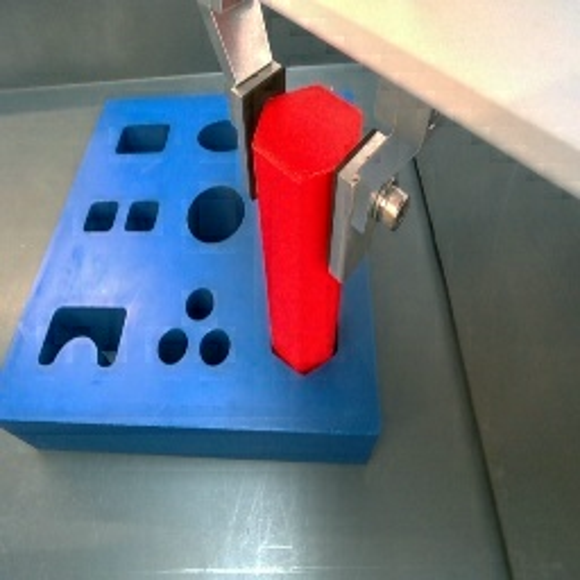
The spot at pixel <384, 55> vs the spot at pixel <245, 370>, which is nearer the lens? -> spot at pixel <384, 55>
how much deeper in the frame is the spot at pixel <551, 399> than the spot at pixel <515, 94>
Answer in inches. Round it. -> 5
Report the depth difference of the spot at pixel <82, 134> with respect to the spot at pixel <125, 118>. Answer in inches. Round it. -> 3
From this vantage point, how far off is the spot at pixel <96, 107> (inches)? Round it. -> 16
